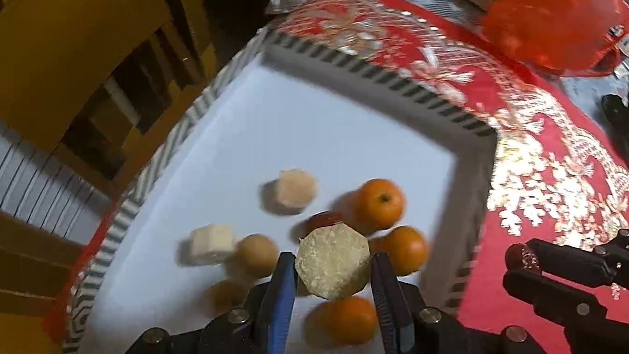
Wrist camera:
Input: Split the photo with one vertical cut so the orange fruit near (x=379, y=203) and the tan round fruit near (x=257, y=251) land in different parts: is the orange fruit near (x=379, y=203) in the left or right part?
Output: Right.
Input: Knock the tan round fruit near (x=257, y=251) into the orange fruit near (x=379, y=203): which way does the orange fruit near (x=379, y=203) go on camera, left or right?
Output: Right.
